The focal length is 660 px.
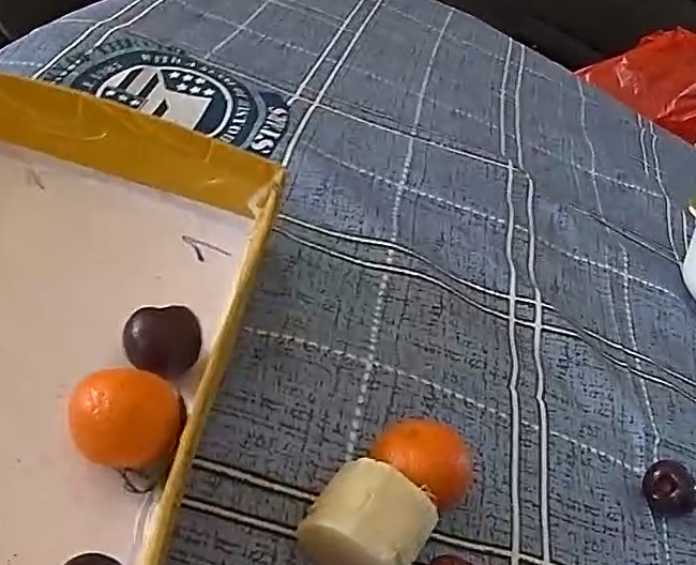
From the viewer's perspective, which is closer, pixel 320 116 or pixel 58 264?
pixel 58 264

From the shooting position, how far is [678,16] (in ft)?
4.42

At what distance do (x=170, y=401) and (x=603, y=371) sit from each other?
0.22m

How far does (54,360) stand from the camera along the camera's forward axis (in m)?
0.23

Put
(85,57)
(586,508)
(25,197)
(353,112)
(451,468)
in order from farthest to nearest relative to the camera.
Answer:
1. (353,112)
2. (85,57)
3. (25,197)
4. (586,508)
5. (451,468)

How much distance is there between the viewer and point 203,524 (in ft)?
0.67

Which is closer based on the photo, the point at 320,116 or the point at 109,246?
the point at 109,246

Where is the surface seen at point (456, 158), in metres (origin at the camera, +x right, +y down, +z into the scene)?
(0.070, -0.085, 0.439)

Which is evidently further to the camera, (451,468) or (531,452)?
(531,452)

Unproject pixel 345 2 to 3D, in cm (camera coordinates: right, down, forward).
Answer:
(-1.2, -27.1, 59.5)

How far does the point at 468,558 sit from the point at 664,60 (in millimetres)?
1111

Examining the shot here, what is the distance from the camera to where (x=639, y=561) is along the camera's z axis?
244mm

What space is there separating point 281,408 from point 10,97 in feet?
0.67

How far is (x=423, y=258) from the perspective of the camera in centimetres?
34.2

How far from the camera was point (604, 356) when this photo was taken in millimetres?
331

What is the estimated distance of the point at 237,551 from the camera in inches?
7.84

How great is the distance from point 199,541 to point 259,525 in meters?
0.02

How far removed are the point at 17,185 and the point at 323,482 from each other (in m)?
0.20

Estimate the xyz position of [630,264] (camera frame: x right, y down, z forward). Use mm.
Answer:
(184, -18, 411)

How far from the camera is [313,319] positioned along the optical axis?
28.5cm

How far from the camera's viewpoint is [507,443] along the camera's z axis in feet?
0.88

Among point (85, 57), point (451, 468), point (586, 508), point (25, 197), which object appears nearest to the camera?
point (451, 468)

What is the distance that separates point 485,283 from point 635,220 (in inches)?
8.12
